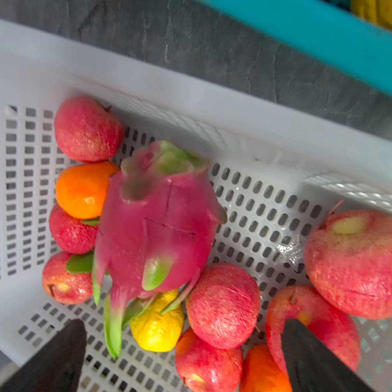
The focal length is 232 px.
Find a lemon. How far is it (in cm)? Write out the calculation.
Pixel: (157, 329)
Endpoints: (152, 302), (164, 351)
Size in the image = sqrt((164 - 152)^2 + (351 - 302)^2) = 50 px
Actual size ≈ 4.4 cm
Depth = focal length * actual size / size in the image = 232 * 4.4 / 50 = 20.4 cm
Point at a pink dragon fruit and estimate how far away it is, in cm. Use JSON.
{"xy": [157, 221], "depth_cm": 14.2}
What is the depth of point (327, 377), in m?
0.070
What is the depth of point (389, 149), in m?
0.078
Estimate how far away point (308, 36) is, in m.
0.079
